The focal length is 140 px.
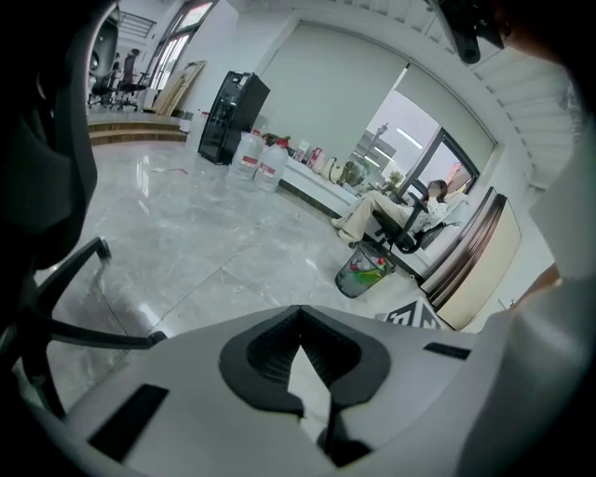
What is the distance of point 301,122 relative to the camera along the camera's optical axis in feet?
5.161

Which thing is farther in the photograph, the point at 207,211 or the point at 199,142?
the point at 199,142

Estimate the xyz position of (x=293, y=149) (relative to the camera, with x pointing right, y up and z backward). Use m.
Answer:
(-0.046, 1.218, -1.761)

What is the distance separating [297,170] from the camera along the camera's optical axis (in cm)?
169.6

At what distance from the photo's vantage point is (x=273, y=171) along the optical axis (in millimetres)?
1343

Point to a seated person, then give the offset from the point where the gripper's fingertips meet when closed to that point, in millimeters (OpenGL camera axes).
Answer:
(392,213), offset (921, 286, -1103)

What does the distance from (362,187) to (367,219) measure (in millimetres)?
763

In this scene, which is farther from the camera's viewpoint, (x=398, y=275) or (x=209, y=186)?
(x=398, y=275)

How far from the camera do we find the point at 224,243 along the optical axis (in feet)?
2.112

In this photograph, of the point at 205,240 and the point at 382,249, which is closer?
the point at 205,240

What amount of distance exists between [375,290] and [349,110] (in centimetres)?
206.9

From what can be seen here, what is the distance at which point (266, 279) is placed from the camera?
609 mm

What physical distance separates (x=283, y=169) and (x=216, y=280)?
1.281 meters

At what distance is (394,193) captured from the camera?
5.121 ft

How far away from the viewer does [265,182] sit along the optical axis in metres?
1.390

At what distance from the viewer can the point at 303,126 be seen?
159.1 cm

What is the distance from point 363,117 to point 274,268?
6.703 ft

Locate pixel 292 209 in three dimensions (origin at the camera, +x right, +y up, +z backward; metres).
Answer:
(-0.044, 0.290, -1.413)
